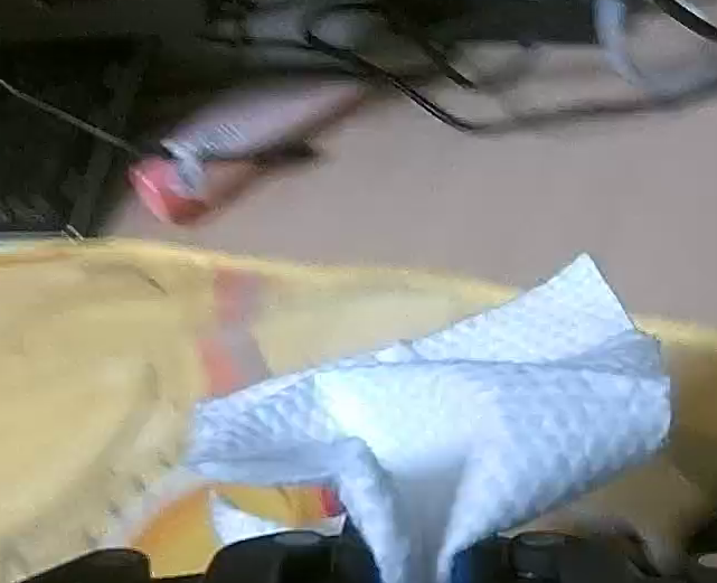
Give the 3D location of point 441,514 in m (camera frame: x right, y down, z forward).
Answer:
(0.012, 0.033, 0.120)

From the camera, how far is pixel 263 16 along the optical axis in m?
0.44

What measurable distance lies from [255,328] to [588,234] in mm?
130

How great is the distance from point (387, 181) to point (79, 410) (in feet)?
0.52

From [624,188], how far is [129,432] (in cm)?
21.0

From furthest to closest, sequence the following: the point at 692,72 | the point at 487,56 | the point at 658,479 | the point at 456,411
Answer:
the point at 487,56 > the point at 692,72 > the point at 658,479 > the point at 456,411

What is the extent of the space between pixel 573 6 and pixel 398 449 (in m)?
0.29

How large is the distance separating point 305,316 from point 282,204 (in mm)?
75

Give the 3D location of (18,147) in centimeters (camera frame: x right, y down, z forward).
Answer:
(-18.1, -7.6, 41.3)

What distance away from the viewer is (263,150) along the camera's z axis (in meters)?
0.38

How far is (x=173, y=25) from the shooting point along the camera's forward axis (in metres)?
0.32

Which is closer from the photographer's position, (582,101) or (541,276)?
(541,276)

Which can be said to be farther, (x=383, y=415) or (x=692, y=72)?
(x=692, y=72)

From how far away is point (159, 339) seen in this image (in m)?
0.33

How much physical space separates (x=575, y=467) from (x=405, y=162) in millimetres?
257

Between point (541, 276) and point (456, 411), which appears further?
point (541, 276)

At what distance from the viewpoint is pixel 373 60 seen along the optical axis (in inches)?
15.71

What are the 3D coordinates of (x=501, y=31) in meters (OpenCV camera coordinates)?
(0.068, -0.125, 0.385)

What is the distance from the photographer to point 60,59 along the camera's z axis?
427 millimetres

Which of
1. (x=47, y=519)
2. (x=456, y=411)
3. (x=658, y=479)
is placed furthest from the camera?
(x=47, y=519)

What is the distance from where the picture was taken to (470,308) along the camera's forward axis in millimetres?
290

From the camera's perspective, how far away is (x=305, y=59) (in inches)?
16.40

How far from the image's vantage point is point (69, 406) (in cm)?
31.9
